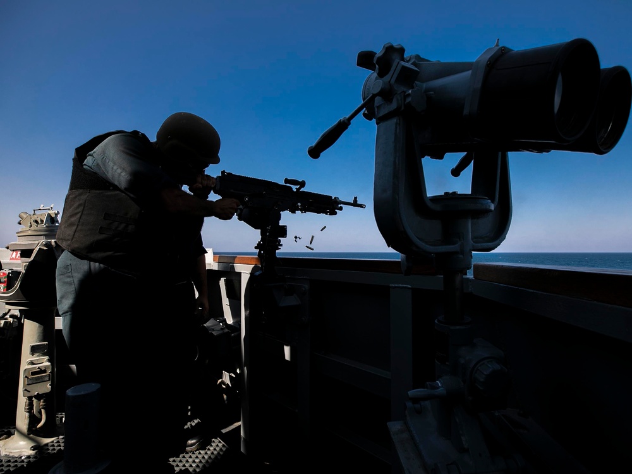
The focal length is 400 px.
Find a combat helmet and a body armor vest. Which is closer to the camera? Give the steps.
Combat helmet: at (189, 139), depth ≈ 171.2 cm
Body armor vest: at (109, 217), depth ≈ 153.6 cm
Comparison: 153.6 < 171.2
Closer: body armor vest
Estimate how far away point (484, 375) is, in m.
0.794
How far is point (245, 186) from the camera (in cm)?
221.3
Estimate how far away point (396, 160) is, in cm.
86.4
